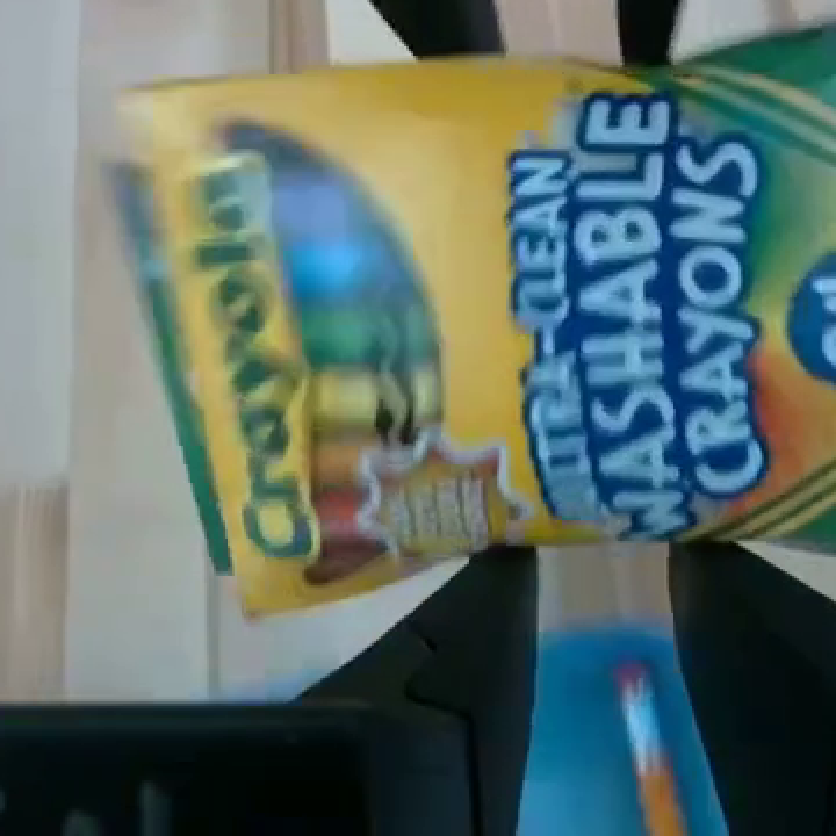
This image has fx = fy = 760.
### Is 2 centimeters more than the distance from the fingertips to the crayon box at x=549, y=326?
nope

